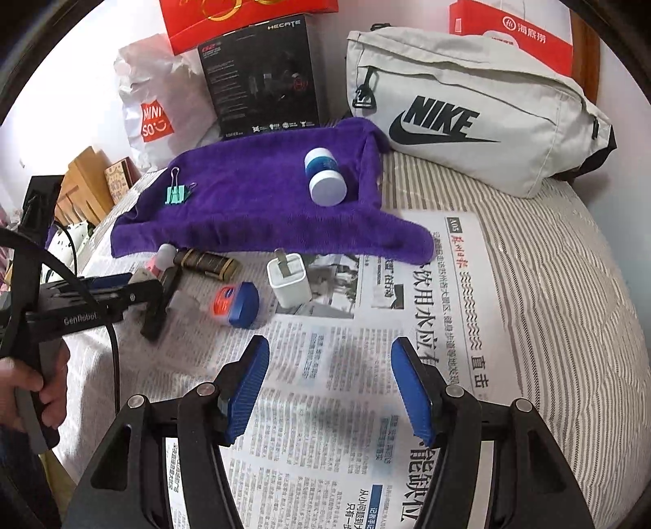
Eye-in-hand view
- the surface at <470, 93> depth (from camera): 20 centimeters
- depth at the surface at <394, 438>: 12 centimeters
- measured depth of the surface at <284, 236>: 21 centimeters
